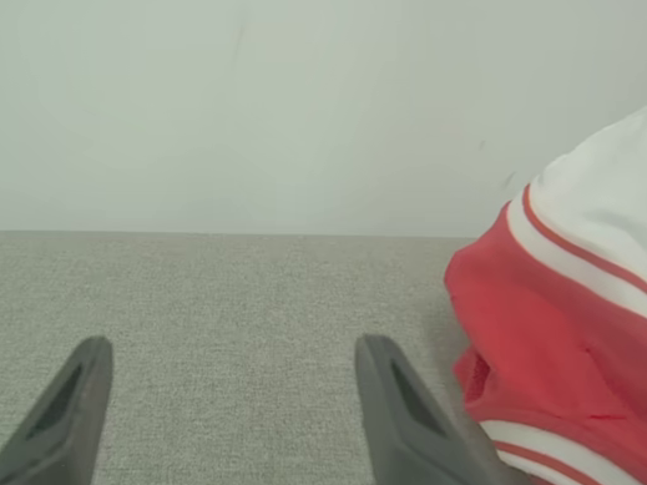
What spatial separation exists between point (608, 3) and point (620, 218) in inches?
16.85

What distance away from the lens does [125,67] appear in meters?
0.563

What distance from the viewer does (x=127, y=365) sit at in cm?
28.2

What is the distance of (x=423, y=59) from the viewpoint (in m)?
0.598

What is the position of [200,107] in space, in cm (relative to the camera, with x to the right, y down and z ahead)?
(-11.7, -12.7, 58.5)

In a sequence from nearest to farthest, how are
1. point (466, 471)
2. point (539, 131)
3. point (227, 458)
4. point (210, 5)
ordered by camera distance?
1. point (466, 471)
2. point (227, 458)
3. point (210, 5)
4. point (539, 131)

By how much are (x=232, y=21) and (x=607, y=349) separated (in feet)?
1.468

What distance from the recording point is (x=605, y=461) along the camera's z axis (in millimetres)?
202

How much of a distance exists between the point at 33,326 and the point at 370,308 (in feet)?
0.624

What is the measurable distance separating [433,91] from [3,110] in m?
0.407

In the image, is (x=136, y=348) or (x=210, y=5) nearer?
(x=136, y=348)

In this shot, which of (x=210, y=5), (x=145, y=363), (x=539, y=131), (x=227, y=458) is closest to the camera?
(x=227, y=458)

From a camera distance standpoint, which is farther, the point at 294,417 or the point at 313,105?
the point at 313,105

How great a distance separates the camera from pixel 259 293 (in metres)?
0.360

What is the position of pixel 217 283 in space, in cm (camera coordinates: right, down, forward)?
(-6.5, 2.5, 36.9)

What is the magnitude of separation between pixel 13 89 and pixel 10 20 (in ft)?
0.193

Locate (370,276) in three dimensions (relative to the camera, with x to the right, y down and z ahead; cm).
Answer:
(3.0, 2.2, 39.3)

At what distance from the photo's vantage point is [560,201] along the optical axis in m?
0.276

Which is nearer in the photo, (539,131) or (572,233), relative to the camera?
(572,233)

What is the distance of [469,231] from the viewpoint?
0.665m

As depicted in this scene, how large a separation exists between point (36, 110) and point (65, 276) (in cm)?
26.6

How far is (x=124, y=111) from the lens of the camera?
0.575m

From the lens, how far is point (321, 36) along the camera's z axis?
579mm
